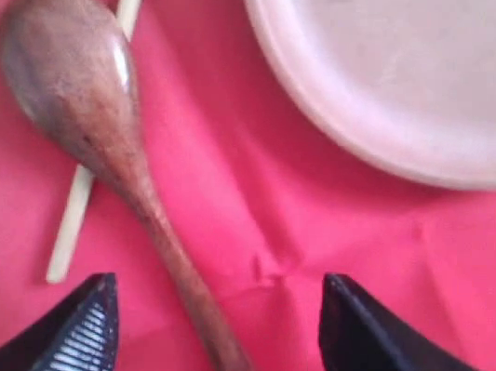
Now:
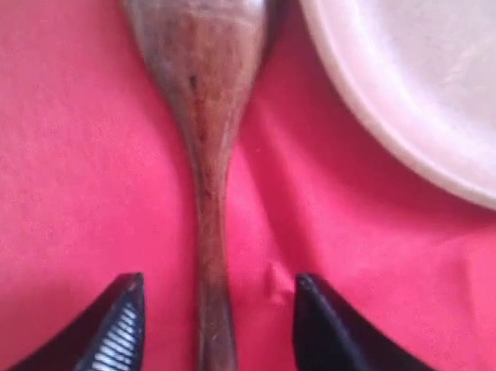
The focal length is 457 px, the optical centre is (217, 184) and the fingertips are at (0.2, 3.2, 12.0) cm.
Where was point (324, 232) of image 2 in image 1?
[295, 219]
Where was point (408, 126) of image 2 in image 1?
[353, 123]
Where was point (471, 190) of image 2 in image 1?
[410, 170]
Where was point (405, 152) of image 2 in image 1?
[351, 144]
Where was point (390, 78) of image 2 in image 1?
[332, 83]
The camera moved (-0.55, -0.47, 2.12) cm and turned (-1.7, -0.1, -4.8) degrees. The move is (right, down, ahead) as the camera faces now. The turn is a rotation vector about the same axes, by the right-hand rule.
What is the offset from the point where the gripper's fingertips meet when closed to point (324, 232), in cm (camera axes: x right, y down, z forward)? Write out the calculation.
In image 1: (295, 219)
Lens distortion: small
With the camera's turn undone = (295, 219) rotated by (1.7, 0.1, 4.8) degrees = (293, 212)
Parallax in x = 293 - 324 = -31 px
Pixels from centre = 293 - 217 = 76 px
Depth = (focal length × move right - pixels from centre × move ahead) / parallax = (457 × (-0.55) - 76 × 2.12) / (-31) = (-251.35 - 161.12) / (-31) = -412.47 / (-31) = 13.3 cm
Right of the camera = (x - centre x) × depth / focal length = (324 - 217) × 13.3 / 457 = 3.1 cm
Down from the camera = (y - centre y) × depth / focal length = (232 - 184) × 13.3 / 457 = 1.4 cm
From the fingertips = (right, down, depth) - fingertips = (3.1, 1.4, 13.3) - (0.2, 3.2, 12.0) = (2.9, -1.8, 1.3) cm
Is that point where the fingertips would close? no
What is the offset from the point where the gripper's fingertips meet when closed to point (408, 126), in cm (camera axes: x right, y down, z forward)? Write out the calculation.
In image 1: (353, 123)
Lens distortion: small
With the camera's turn undone = (353, 123) rotated by (1.7, 0.1, 4.8) degrees = (360, 121)
Parallax in x = 360 - 408 = -48 px
Pixels from centre = 360 - 217 = 143 px
Depth = (focal length × move right - pixels from centre × move ahead) / parallax = (457 × (-0.55) - 143 × 2.12) / (-48) = (-251.35 - 303.16) / (-48) = -554.51 / (-48) = 11.6 cm
Right of the camera = (x - centre x) × depth / focal length = (408 - 217) × 11.6 / 457 = 4.8 cm
Down from the camera = (y - centre y) × depth / focal length = (126 - 184) × 11.6 / 457 = -1.5 cm
From the fingertips = (right, down, depth) - fingertips = (4.8, -1.5, 11.6) - (0.2, 3.2, 12.0) = (4.6, -4.7, -0.4) cm
Is that point where the fingertips would close? no
